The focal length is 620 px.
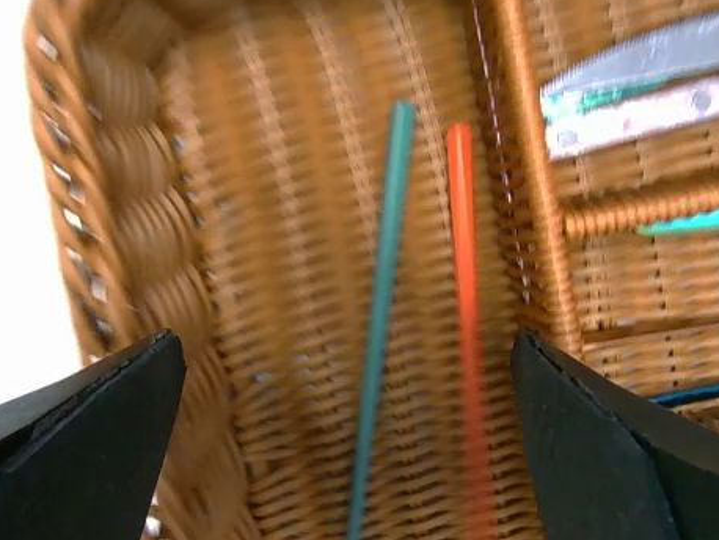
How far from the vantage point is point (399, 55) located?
0.208 meters

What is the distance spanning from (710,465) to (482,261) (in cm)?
14.9

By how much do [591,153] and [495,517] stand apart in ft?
0.448

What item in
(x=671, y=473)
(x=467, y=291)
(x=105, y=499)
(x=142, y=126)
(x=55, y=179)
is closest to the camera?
(x=671, y=473)

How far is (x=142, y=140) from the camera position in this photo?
0.192 m

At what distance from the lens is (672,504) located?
2.74 inches

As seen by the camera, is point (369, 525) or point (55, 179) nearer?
point (55, 179)

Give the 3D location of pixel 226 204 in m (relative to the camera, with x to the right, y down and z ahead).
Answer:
(-0.046, -0.023, 0.215)

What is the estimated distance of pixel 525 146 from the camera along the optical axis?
161 mm

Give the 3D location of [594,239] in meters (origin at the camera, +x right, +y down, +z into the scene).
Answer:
(0.083, -0.011, 0.215)

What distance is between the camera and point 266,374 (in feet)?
0.730

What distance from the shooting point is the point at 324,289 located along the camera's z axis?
219mm

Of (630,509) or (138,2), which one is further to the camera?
(138,2)

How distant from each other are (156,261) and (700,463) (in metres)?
0.158

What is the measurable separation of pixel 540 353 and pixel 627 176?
11.2cm

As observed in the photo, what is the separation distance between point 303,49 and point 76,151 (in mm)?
84

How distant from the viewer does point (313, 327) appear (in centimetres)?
22.0

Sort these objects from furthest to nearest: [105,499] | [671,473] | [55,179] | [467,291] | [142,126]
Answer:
[467,291] > [142,126] > [55,179] > [105,499] > [671,473]

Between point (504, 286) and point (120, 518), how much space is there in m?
0.147

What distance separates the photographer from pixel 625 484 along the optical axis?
82mm

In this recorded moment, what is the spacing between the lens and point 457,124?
0.680 feet

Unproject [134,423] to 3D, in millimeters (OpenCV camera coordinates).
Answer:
(-43, 30, 119)

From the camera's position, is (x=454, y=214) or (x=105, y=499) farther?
(x=454, y=214)
